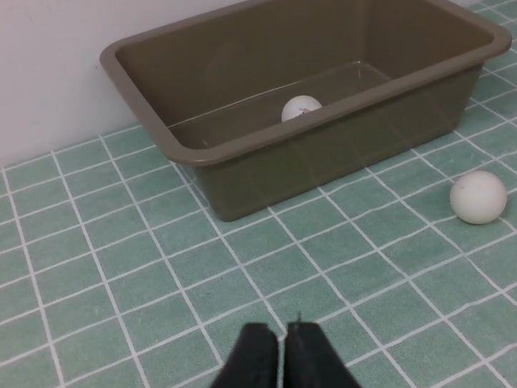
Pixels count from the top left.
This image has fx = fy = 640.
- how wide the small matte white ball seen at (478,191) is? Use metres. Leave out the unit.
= 0.040
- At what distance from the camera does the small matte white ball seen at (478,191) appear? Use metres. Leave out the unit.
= 0.476
